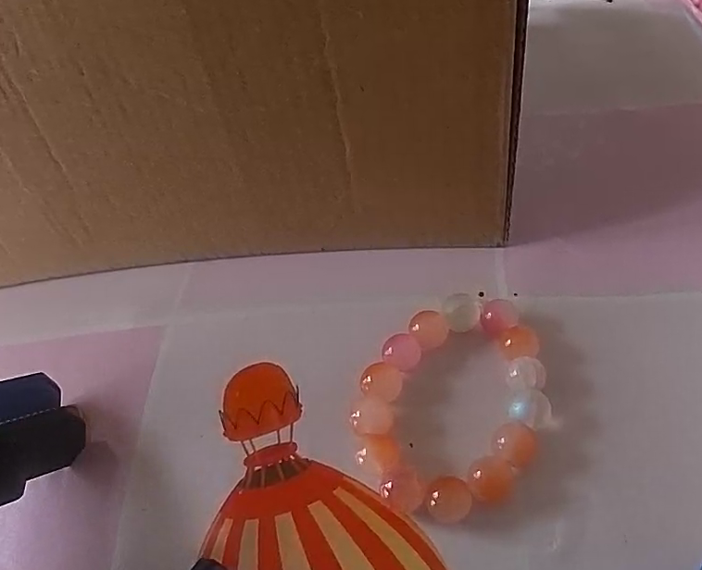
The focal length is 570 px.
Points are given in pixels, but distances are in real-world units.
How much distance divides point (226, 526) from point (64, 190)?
11.0 cm

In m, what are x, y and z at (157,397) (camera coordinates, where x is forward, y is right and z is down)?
(0.147, -0.053, 0.028)

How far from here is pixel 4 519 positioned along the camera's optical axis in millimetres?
131

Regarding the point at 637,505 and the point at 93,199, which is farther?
the point at 93,199

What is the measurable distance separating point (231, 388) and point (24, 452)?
5.7 cm

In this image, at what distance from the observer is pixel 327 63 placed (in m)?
0.122

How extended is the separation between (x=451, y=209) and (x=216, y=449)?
87 millimetres

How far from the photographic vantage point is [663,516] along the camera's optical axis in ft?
0.327

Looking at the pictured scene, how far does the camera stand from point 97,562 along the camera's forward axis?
0.387ft

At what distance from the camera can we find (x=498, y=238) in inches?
6.20

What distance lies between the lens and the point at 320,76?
0.125 metres

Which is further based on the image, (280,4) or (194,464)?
(194,464)

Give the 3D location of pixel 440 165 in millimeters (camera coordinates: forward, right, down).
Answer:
(141, 21, -31)

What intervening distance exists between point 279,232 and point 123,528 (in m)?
0.091

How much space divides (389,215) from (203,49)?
68mm

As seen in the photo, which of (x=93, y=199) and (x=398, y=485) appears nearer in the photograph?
(x=398, y=485)

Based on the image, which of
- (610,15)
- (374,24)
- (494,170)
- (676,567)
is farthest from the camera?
(610,15)

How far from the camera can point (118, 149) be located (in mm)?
144

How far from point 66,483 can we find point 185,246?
3.07 inches

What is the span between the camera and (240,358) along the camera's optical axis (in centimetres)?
15.0

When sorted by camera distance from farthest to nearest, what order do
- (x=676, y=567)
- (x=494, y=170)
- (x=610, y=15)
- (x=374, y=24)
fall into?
(x=610, y=15) → (x=494, y=170) → (x=374, y=24) → (x=676, y=567)

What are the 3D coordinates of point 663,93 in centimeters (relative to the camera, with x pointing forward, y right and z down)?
(20.4, 12.3, -8.7)

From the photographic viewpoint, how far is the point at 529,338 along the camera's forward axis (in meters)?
0.130
